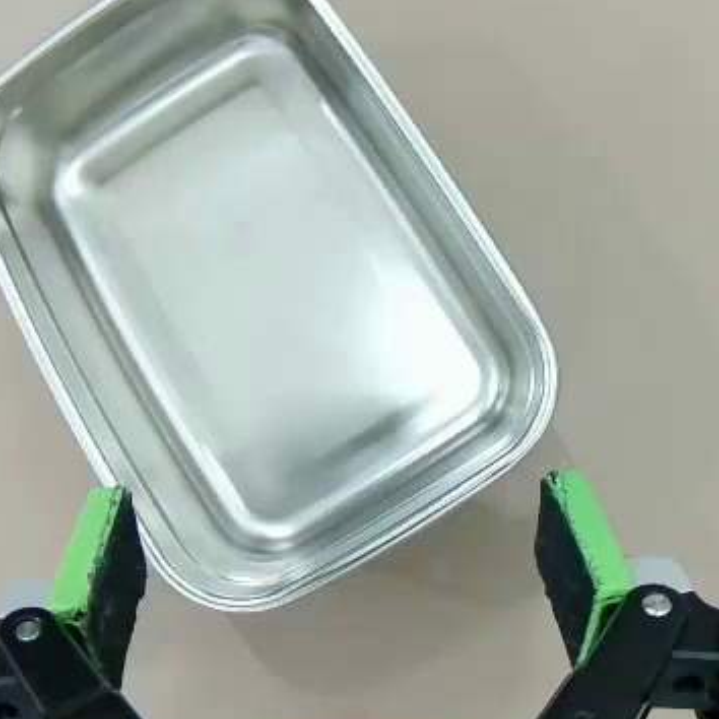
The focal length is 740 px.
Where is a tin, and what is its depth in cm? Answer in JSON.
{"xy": [254, 256], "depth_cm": 25.5}
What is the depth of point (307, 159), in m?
0.257
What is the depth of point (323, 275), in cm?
25.2
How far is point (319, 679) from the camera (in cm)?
24.3
